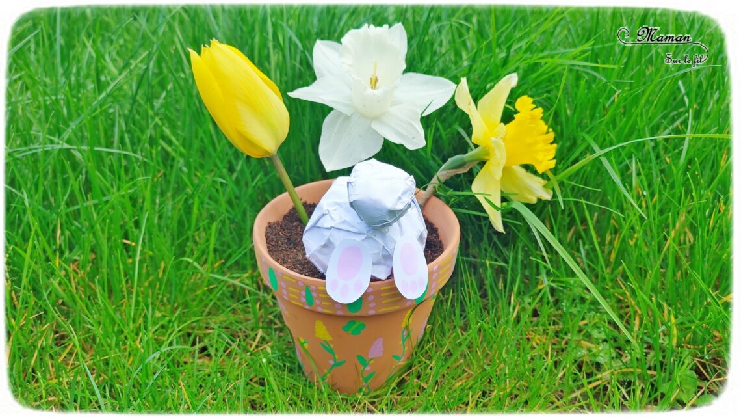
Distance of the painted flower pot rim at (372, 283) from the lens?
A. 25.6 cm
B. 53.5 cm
B.
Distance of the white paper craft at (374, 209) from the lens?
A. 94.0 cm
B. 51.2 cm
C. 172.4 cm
B.
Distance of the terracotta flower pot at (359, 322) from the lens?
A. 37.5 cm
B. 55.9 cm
B.
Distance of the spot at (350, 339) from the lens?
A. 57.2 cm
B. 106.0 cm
A.
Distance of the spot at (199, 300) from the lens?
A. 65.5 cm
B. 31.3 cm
A.
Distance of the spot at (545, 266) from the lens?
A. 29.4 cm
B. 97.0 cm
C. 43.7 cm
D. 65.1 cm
D.
